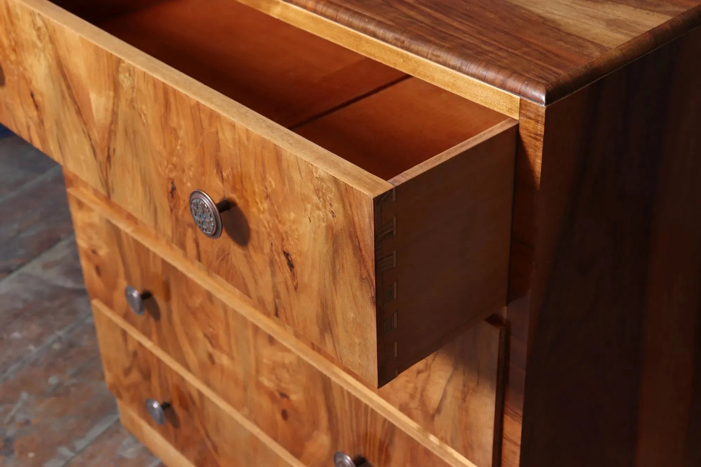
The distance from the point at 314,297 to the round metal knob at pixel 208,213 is 11.5 centimeters.
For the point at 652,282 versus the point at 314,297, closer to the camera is the point at 314,297.
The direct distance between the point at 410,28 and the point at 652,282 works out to 29.2 centimeters.
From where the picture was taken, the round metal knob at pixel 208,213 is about 100.0 centimeters away.
